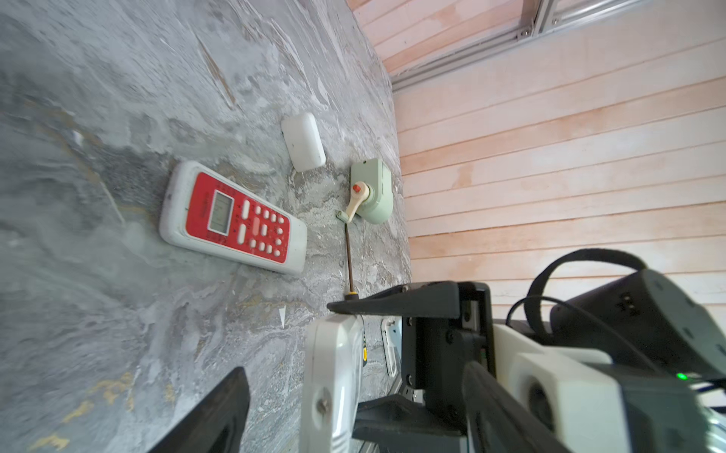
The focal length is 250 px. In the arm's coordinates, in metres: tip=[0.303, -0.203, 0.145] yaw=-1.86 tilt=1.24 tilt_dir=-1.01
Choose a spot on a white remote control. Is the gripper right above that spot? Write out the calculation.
White remote control: at (217, 219)
Spot straight below the gripper: (346, 380)
Offset right in the image ≈ 0.012 m (as if seen from straight overhead; perspective puts the point's pixel left of the landing spot)
Offset up in the image ≈ 0.086 m
Image right, in the arm's axes = (cos(yaw), sin(yaw)) = (cos(-1.86), sin(-1.86)) = (-0.285, -0.958)
Image up, in the arm's axes = (-sin(yaw), cos(yaw)) = (0.958, -0.285)
Move = offset right × image right + offset up × image up = 0.012 × (-0.285, -0.958) + 0.086 × (0.958, -0.285) = (0.079, -0.036) m
Goal = tip + move = (0.303, -0.203) + (0.079, -0.036) = (0.382, -0.239) m
Length of the move = √(0.079² + (-0.036)²) = 0.087 m
Lined up (within 0.02 m)? 0.087 ≥ 0.02, so no
